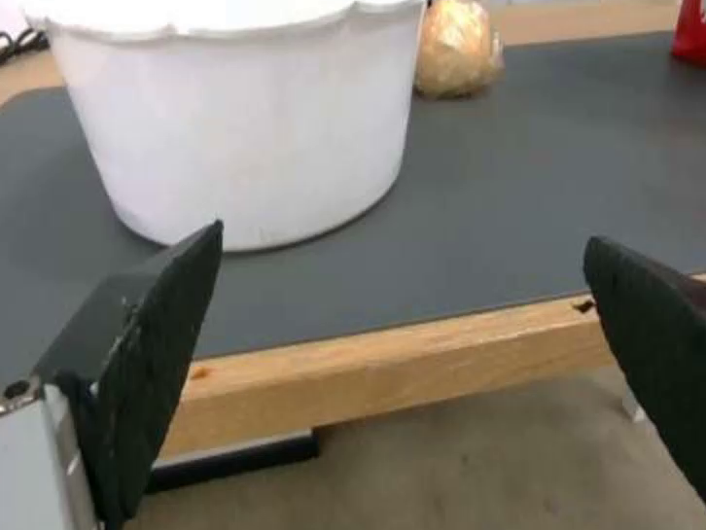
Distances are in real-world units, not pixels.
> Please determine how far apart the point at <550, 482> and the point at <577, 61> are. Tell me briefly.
About 790 millimetres apart.
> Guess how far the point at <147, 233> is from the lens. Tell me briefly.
Around 264 millimetres.
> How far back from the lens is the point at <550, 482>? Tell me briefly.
About 1050 millimetres from the camera.
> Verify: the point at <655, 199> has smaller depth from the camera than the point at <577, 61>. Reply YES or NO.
YES
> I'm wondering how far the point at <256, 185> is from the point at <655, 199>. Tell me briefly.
Roughly 234 millimetres.
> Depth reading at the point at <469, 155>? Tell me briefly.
Close to 335 millimetres.
